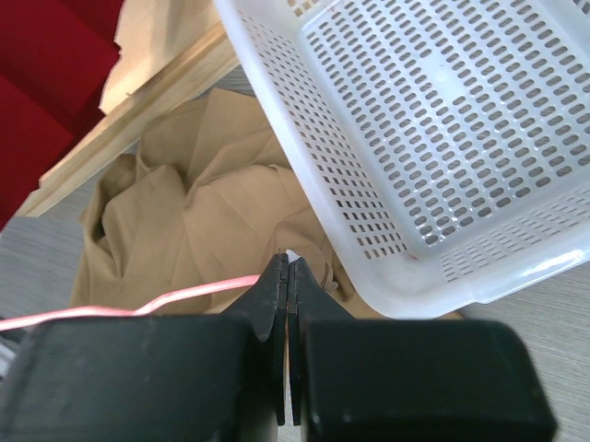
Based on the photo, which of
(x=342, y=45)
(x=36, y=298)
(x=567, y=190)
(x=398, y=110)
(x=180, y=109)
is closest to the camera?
(x=567, y=190)

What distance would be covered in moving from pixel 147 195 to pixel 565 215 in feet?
1.207

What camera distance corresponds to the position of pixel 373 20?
0.353m

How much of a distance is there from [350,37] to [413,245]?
217 mm

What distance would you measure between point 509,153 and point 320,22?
0.230 metres

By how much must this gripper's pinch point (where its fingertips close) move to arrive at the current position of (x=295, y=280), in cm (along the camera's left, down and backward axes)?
(-0.3, 0.1, 3.6)

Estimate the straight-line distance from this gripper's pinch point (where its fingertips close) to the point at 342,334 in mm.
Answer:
110

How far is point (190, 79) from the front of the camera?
0.417 meters

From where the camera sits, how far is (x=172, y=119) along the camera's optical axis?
0.436m

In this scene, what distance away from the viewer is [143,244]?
0.388 m

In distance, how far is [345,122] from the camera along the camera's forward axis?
1.153ft

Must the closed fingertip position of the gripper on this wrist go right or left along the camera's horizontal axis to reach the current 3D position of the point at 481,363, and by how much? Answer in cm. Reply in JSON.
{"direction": "right", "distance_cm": 1.9}

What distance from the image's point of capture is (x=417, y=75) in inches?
13.01

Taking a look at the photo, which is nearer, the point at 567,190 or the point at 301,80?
the point at 567,190

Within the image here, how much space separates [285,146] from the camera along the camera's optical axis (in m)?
0.264

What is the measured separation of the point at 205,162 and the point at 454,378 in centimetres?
38.1

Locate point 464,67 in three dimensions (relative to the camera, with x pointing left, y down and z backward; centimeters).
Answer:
(-14.8, -13.5, -31.5)

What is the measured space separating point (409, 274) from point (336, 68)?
223mm

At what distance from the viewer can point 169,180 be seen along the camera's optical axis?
14.97 inches

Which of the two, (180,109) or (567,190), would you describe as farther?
(180,109)

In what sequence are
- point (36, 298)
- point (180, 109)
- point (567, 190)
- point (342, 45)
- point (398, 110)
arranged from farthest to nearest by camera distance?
point (36, 298) → point (180, 109) → point (342, 45) → point (398, 110) → point (567, 190)

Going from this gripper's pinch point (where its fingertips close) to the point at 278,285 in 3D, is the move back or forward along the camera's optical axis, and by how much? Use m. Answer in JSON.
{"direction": "back", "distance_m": 0.041}

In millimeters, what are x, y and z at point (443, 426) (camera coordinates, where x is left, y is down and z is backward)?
(-12, 17, -29)

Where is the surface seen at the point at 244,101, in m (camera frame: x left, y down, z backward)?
(0.057, -0.131, -0.398)

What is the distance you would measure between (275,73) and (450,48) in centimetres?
16.1

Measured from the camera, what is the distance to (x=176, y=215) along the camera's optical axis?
0.369 meters

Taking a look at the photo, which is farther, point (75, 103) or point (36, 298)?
point (36, 298)
